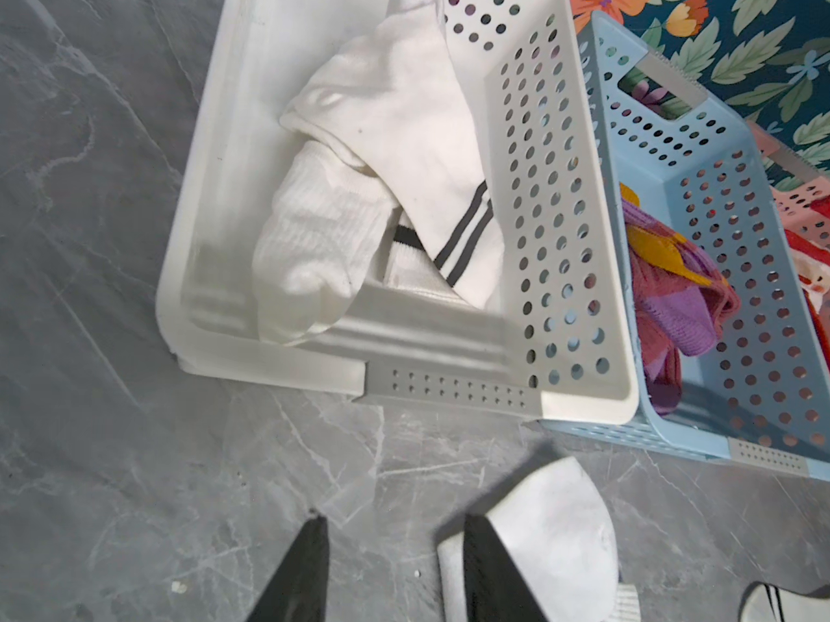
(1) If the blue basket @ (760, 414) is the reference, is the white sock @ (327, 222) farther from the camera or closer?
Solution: closer
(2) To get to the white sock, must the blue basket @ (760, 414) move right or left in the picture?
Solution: left
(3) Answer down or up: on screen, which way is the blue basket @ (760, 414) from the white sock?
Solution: down
